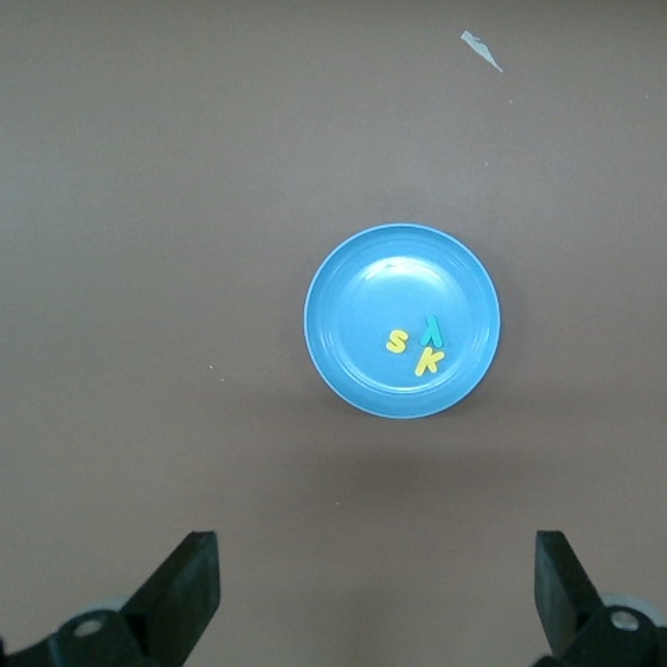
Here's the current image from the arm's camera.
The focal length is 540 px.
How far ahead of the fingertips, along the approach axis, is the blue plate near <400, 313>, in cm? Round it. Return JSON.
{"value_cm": 40}
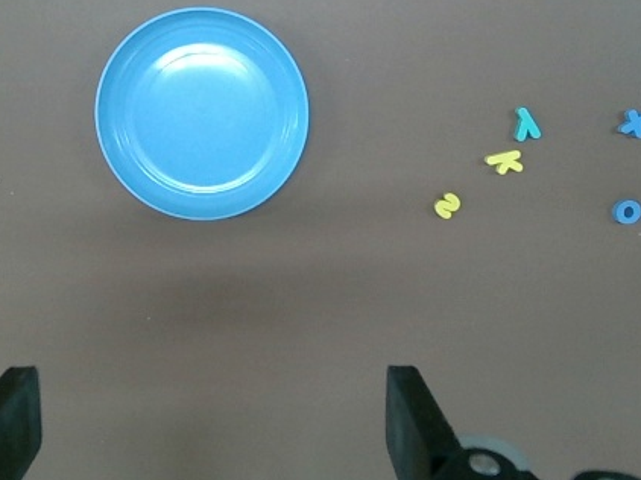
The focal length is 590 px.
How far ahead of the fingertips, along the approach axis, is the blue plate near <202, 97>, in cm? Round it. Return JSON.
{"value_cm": 40}
